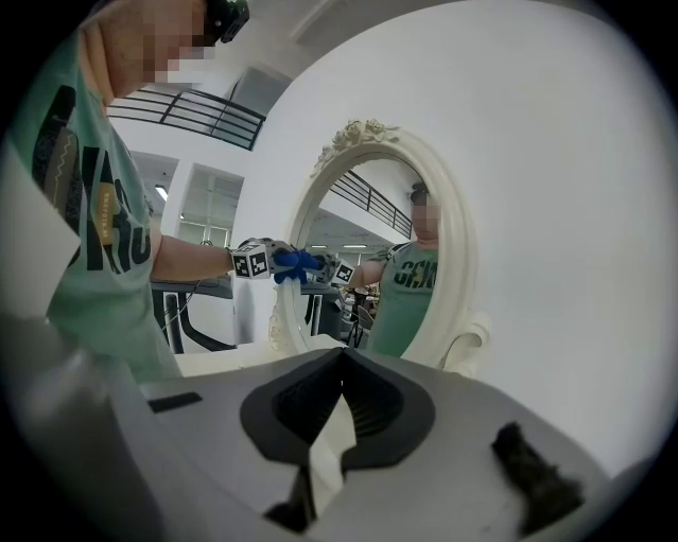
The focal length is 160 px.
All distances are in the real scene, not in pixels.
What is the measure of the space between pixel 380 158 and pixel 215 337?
1.051m

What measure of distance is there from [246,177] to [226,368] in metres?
2.297

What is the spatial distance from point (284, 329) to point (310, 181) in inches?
19.56

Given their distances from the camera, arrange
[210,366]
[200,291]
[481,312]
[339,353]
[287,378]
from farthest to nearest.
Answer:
[200,291], [210,366], [481,312], [339,353], [287,378]

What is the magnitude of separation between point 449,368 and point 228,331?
39.31 inches

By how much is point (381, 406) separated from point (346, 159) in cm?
48.9

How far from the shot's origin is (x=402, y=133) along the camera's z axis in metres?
0.242

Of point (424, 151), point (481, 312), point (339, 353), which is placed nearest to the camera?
point (339, 353)

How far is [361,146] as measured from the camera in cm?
32.5

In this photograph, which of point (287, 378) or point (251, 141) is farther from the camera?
point (251, 141)

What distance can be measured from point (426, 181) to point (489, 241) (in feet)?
0.433

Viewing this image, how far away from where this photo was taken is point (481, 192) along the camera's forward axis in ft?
0.568

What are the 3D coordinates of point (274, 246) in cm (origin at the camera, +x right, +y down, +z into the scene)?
(-18.7, -7.1, 44.2)

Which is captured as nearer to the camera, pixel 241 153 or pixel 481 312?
pixel 481 312

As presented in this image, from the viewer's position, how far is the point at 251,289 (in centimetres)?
97.2

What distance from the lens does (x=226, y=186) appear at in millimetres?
2379

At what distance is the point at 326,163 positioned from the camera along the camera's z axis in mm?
410

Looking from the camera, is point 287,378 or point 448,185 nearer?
point 287,378

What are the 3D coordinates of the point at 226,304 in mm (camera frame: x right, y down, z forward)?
(-619, 188, 771)

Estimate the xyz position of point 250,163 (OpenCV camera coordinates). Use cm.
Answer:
(-124.5, -150.6, 184.2)

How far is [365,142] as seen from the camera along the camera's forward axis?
0.309m

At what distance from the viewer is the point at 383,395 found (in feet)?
0.208

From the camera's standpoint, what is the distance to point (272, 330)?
0.567 m
